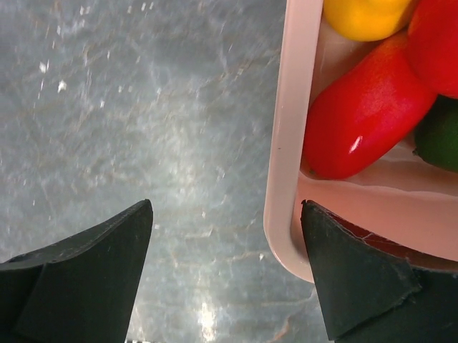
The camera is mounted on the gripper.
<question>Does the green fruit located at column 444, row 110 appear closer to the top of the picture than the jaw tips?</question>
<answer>yes</answer>
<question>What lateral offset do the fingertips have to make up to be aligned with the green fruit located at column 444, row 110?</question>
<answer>13.4 centimetres to the right</answer>
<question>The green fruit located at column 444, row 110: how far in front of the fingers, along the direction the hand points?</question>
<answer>approximately 5.4 centimetres</answer>
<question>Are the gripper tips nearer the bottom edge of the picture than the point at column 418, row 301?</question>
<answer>no</answer>
